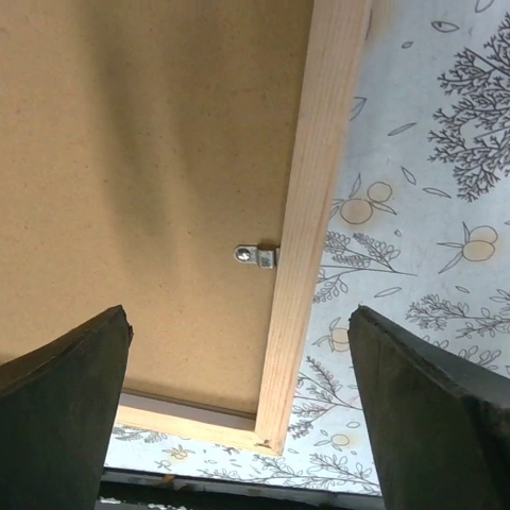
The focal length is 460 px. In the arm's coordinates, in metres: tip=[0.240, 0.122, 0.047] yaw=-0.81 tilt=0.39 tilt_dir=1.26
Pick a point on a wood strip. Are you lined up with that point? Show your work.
Wood strip: at (319, 170)
Where the gripper would land: (255, 264)
Error right in the image ~ 0.022 m
Error up in the image ~ 0.043 m
Image right, in the arm's axes = (cos(yaw), sin(yaw)) = (cos(-0.81), sin(-0.81)) = (0.689, -0.724)
Image up, in the arm's axes = (-sin(yaw), cos(yaw)) = (0.724, 0.689)
Move = error right * image right + error up * image up = 0.022 * (0.689, -0.724) + 0.043 * (0.724, 0.689) = (0.046, 0.014) m
Goal = tip + move = (0.240, 0.122) + (0.046, 0.014) = (0.286, 0.136) m
Length of the move = sqrt(0.046**2 + 0.014**2) = 0.048 m
Lined up (within 0.02 m)? 0.048 >= 0.02, so no
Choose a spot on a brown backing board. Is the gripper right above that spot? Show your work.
Brown backing board: at (39, 146)
Where the gripper would land: (255, 264)
Error right in the image ~ -0.084 m
Error up in the image ~ 0.041 m
Image right, in the arm's axes = (cos(yaw), sin(yaw)) = (cos(-0.81), sin(-0.81)) = (0.689, -0.724)
Image up, in the arm's axes = (-sin(yaw), cos(yaw)) = (0.724, 0.689)
Move = error right * image right + error up * image up = -0.084 * (0.689, -0.724) + 0.041 * (0.724, 0.689) = (-0.028, 0.089) m
Goal = tip + move = (0.240, 0.122) + (-0.028, 0.089) = (0.212, 0.211) m
Length of the move = sqrt((-0.028)**2 + 0.089**2) = 0.093 m
Lined up (within 0.02 m)? 0.093 >= 0.02, so no
